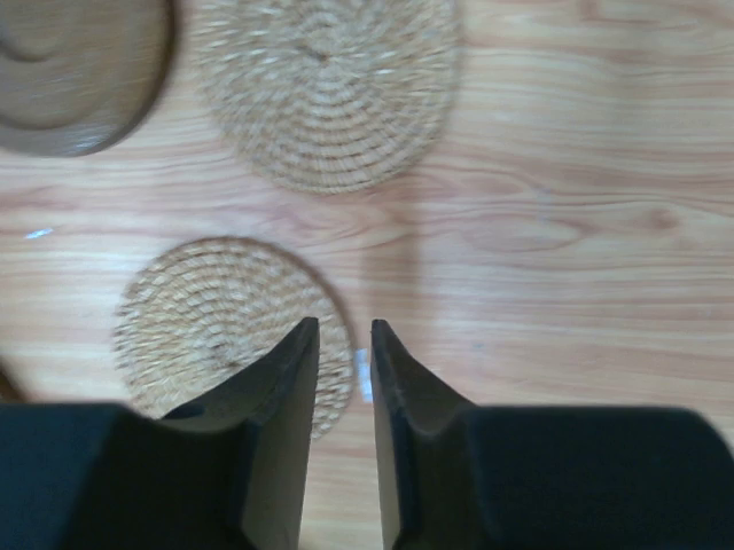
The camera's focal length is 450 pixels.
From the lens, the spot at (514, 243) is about 7.0 in away.
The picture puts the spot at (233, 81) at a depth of 6.7 in.
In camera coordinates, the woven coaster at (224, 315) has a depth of 7.7 in.
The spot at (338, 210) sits 7.1 in from the camera.
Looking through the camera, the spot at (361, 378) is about 7.8 in away.
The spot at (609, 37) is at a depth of 6.2 in.
